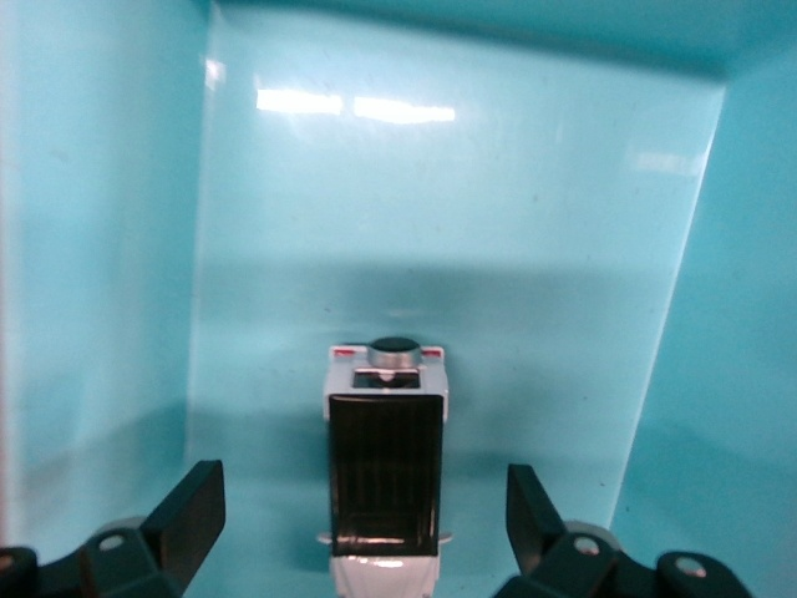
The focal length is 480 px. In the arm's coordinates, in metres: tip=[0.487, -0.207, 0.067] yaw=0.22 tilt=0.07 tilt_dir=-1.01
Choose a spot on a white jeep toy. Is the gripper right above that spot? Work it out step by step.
White jeep toy: pixel (384, 469)
Where the gripper would land: (370, 458)
Gap right in the image ≈ 0.005 m
Gap up in the image ≈ -0.004 m
Image right, in the arm's axes = (cos(yaw), sin(yaw)) = (cos(0.22), sin(0.22)) = (0.976, 0.218)
Image up, in the arm's axes = (-sin(yaw), cos(yaw)) = (-0.218, 0.976)
Move = gap right * image right + gap up * image up = 0.005 * (0.976, 0.218) + (-0.004) * (-0.218, 0.976) = (0.006, -0.003) m
New position = tip + move = (0.487, -0.207) + (0.006, -0.003) = (0.493, -0.210) m
Length of the move = sqrt(0.006^2 + (-0.003)^2) = 0.007 m
Lined up (within 0.02 m)? 0.007 < 0.02, so yes
